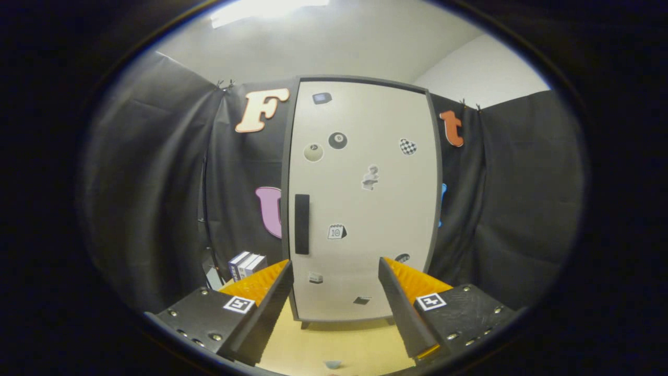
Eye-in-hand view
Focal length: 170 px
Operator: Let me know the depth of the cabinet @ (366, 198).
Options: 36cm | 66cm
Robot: 36cm
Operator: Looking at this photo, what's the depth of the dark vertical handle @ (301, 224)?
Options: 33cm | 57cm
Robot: 33cm
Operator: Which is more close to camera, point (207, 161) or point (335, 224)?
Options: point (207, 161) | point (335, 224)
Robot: point (335, 224)
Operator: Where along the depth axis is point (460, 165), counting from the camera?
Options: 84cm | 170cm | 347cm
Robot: 84cm
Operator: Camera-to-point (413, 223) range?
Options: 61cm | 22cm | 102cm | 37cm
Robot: 37cm
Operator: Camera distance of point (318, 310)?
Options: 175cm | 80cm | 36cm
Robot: 36cm
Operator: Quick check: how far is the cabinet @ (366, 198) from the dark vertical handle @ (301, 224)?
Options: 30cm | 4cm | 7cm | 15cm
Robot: 15cm
